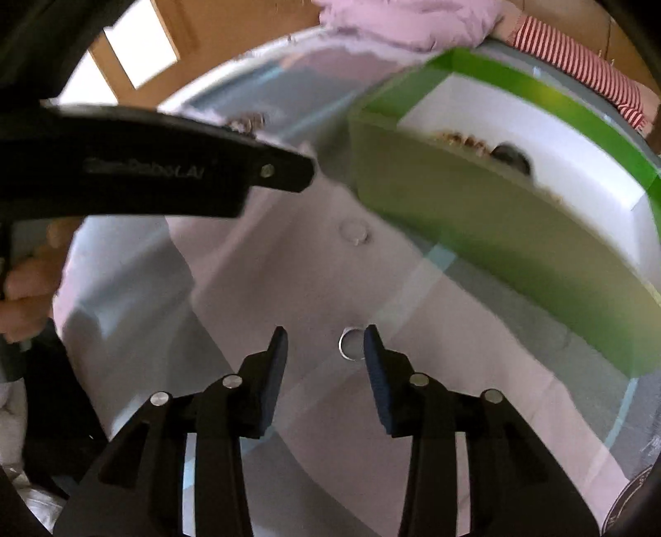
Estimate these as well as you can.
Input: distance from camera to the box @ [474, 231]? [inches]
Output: Approx. 4.6 inches.
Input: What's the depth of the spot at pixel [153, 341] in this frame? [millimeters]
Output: Approx. 150 millimeters.
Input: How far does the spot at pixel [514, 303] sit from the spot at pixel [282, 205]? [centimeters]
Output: Approx. 17.2 centimeters.
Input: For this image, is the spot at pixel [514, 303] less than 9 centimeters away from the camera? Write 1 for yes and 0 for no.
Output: 0
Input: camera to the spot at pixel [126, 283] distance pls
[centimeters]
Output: Approx. 18.0 centimeters.
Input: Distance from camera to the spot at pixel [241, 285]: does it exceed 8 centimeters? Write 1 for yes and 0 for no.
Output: 1
